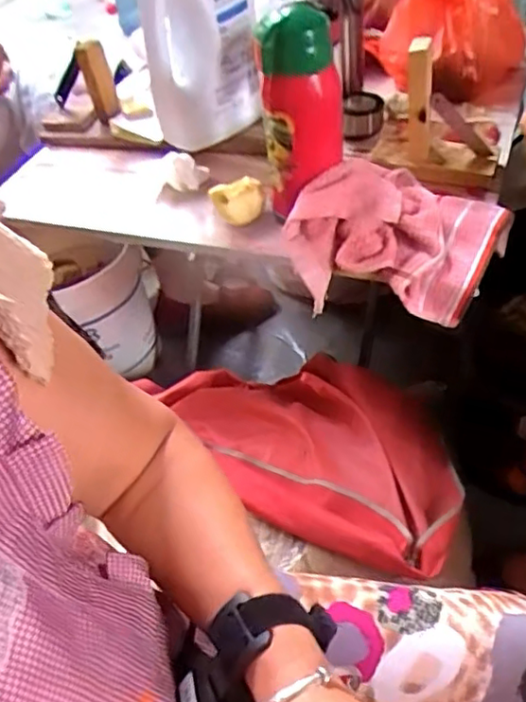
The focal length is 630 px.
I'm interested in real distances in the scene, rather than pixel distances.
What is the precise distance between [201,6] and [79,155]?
0.263 metres

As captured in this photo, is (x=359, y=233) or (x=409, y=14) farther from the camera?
(x=409, y=14)

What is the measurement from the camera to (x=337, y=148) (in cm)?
66.6

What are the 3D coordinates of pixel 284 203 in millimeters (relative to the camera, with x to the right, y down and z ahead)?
(25, -154, 688)

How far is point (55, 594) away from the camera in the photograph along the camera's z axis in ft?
0.894

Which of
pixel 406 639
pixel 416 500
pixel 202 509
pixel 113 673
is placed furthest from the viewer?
pixel 416 500

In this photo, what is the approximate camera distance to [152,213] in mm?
829

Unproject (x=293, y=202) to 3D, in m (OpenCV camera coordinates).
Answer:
(0.033, -0.148, 0.656)

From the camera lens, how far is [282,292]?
1.389 m

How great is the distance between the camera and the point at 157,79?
811mm

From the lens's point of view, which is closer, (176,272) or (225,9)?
(225,9)

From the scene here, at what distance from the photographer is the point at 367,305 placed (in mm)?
1253

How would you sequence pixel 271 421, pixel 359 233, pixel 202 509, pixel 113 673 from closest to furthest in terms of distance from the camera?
pixel 113 673 → pixel 202 509 → pixel 359 233 → pixel 271 421

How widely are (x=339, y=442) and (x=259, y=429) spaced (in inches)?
4.52

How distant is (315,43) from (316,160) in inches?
4.38

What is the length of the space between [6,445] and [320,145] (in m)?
0.512

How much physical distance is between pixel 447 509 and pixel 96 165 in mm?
644

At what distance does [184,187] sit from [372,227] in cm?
27.4

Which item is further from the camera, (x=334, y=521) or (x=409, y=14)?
(x=409, y=14)

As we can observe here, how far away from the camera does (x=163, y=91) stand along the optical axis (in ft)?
2.657

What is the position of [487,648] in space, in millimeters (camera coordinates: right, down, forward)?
(157, 208, 410)

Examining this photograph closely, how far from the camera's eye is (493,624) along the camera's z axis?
0.421m

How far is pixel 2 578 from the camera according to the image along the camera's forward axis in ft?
0.803
